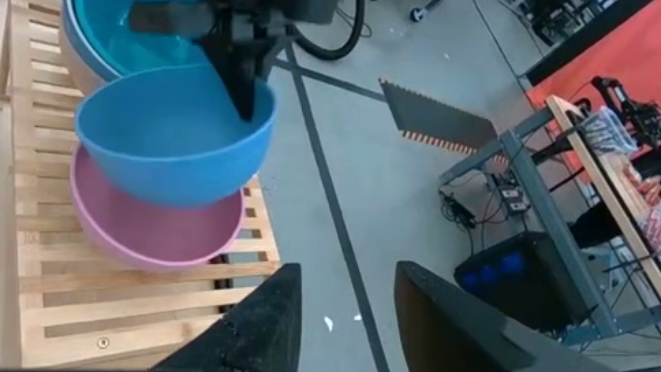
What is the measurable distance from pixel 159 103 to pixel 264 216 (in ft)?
0.610

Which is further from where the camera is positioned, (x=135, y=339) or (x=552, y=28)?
(x=552, y=28)

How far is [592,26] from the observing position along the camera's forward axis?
444.9 cm

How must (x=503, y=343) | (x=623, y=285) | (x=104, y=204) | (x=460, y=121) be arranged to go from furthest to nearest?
(x=460, y=121), (x=623, y=285), (x=104, y=204), (x=503, y=343)

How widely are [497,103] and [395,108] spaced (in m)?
1.690

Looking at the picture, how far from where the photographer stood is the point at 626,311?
2.509 meters

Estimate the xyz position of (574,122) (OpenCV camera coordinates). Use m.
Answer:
(1.257, -0.326, 2.362)

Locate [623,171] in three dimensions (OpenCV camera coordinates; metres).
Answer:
(1.417, -0.067, 2.215)

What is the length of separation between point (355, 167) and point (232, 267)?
1.988 meters

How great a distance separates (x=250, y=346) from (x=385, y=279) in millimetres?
2120

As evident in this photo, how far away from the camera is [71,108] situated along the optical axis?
0.423m

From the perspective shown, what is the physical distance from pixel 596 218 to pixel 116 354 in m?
2.615

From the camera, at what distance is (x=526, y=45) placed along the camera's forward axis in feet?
18.957

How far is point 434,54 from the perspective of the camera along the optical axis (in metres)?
3.887

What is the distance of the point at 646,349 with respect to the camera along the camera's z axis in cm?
329.5

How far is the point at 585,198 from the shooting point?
13.389 feet

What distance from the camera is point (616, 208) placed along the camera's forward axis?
211.6cm

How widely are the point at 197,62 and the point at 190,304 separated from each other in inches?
9.67

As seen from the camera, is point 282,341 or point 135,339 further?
point 135,339

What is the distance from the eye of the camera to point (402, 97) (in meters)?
3.133

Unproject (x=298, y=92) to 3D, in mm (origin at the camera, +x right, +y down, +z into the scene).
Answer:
(-181, -511, 2434)

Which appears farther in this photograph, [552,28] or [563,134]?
[552,28]

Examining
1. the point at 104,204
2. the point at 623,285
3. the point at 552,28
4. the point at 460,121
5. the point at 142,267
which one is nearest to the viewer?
the point at 142,267
